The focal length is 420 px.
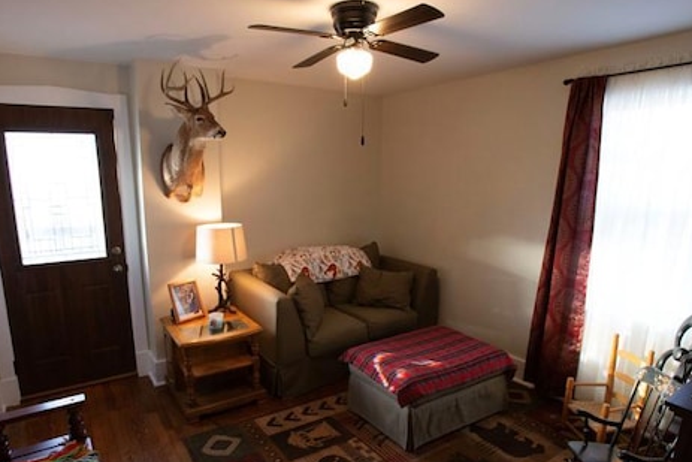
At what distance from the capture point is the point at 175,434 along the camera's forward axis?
2.64 m

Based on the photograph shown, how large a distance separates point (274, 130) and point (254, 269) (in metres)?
1.28

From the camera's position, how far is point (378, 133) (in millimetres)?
4634

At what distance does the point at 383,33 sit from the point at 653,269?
7.09 feet

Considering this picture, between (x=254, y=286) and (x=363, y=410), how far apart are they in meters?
1.26

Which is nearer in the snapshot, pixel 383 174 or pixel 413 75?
pixel 413 75

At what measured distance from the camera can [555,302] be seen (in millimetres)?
3100

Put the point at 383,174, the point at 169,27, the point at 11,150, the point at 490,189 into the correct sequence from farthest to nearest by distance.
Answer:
the point at 383,174, the point at 490,189, the point at 11,150, the point at 169,27

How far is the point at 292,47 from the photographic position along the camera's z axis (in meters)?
2.72

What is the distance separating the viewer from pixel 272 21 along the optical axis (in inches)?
89.0

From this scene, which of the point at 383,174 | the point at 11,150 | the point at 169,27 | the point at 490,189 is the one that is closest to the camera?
the point at 169,27

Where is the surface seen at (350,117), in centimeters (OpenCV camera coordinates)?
(3, -113, 439)

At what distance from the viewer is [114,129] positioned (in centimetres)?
314

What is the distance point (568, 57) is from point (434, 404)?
2463 millimetres

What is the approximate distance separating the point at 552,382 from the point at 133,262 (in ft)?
11.0

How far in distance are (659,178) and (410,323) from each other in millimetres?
2032

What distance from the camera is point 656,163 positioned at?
2.66 meters

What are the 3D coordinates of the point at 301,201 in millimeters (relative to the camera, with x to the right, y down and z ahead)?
(-445, -279, 4128)

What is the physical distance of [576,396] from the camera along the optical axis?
3086mm

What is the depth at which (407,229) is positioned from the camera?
439 cm

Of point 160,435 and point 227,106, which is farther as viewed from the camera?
point 227,106

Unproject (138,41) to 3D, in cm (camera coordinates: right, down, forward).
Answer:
(-124, -112, 255)
